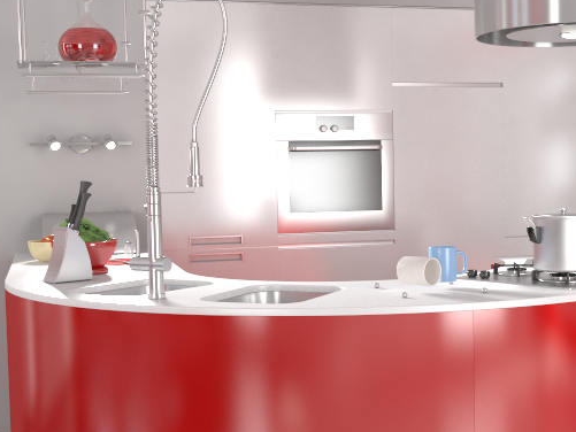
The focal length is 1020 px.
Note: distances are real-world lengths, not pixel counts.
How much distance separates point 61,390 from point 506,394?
127cm

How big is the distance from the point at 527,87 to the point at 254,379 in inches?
122

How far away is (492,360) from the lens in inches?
104

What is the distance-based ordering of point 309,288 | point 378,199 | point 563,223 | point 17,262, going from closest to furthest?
point 563,223, point 309,288, point 17,262, point 378,199

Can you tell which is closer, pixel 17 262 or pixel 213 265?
pixel 17 262

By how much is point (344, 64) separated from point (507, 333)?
2589 millimetres

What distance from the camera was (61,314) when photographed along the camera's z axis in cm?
295

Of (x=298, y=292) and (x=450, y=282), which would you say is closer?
(x=450, y=282)

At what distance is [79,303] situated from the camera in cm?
289

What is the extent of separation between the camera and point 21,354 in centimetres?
319

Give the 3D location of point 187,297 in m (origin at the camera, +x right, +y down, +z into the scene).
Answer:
(-0.28, 0.23, 2.90)

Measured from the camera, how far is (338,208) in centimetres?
502

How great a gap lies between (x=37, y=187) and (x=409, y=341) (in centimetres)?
259

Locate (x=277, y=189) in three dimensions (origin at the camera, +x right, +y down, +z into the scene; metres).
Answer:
(-0.05, -0.13, 4.95)

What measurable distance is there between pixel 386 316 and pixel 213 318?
0.45 metres

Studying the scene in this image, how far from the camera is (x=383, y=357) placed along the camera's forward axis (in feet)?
8.51

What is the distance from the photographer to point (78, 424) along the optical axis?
2.92 metres

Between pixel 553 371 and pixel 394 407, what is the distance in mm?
459

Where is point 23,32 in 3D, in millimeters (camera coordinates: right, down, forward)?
(-1132, -787, 4476)

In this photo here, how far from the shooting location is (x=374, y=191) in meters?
5.06

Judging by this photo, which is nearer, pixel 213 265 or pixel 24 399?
pixel 24 399

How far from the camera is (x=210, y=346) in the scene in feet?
8.75

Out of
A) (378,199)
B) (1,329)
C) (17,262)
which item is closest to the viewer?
(17,262)
